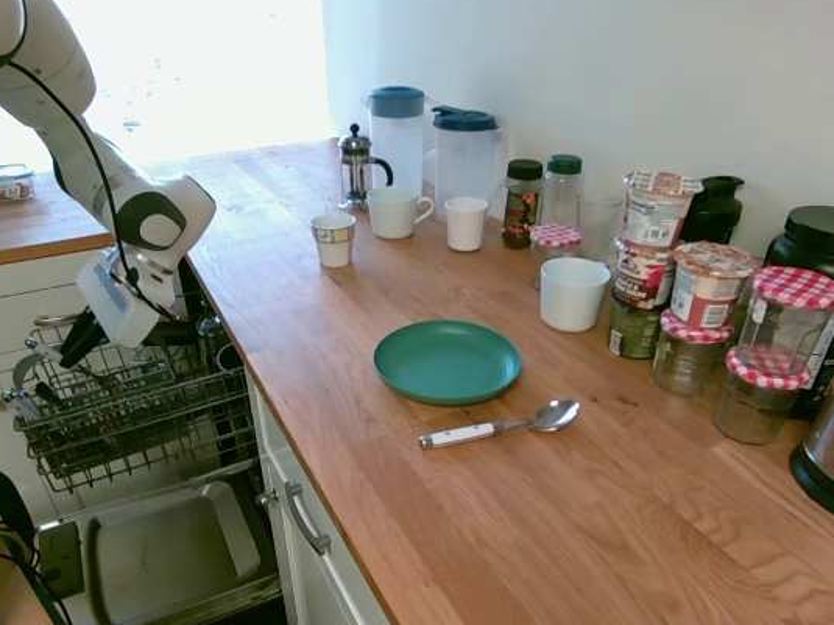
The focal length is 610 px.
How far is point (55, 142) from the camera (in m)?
0.78
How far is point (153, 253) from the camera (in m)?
0.90
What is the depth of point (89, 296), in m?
0.95
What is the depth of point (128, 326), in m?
0.88
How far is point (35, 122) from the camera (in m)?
0.63
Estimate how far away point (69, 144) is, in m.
0.80
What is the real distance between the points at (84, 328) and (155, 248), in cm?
19.2
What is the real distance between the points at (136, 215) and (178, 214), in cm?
6.8
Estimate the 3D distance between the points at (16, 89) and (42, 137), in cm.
19.8
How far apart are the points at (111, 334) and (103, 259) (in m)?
0.16
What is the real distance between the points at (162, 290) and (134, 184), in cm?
16.1
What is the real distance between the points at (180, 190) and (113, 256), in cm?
14.7
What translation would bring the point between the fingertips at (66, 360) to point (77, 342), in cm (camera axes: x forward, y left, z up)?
-1.8, -2.7, 2.9
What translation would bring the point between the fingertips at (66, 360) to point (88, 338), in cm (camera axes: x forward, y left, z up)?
-2.1, -4.5, 3.3
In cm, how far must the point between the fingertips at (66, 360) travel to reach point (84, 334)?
6.2
